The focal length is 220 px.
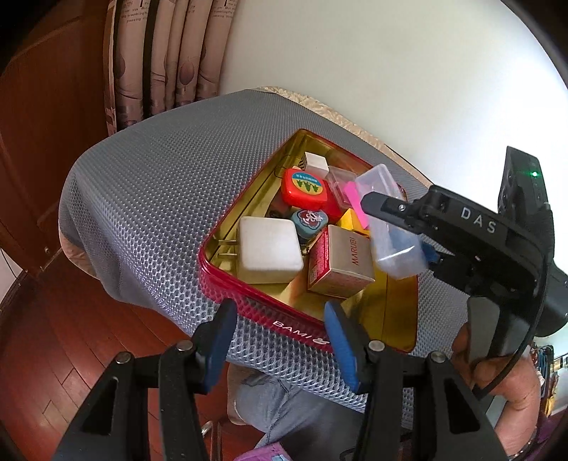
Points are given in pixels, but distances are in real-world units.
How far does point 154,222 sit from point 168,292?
72mm

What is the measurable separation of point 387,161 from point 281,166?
0.331 meters

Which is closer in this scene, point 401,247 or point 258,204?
point 401,247

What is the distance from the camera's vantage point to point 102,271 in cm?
32.7

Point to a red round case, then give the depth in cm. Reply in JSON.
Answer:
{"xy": [305, 188], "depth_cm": 21.5}

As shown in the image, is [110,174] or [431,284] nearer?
[110,174]

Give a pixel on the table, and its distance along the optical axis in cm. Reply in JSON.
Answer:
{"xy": [160, 184], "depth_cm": 22.1}

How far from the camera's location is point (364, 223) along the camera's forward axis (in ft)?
0.745

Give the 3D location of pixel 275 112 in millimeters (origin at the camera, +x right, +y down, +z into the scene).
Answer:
(-8, -282, 412)

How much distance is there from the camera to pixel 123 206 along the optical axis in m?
0.193

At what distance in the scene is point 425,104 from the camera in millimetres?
379

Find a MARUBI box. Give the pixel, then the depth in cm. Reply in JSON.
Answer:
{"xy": [343, 262], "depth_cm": 17.0}

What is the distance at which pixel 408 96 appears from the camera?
39.4cm

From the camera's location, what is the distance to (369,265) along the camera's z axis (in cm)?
17.7

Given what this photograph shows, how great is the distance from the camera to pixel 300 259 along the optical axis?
0.171 meters

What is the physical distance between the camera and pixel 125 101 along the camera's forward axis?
0.419m

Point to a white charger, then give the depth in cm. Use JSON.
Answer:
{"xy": [268, 250], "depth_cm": 16.8}

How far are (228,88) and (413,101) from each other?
0.649 m

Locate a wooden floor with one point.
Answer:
(46, 355)

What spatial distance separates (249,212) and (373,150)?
408mm

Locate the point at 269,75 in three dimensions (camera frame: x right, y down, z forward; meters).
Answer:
(-0.031, -0.551, 0.563)

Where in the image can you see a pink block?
[353, 193]
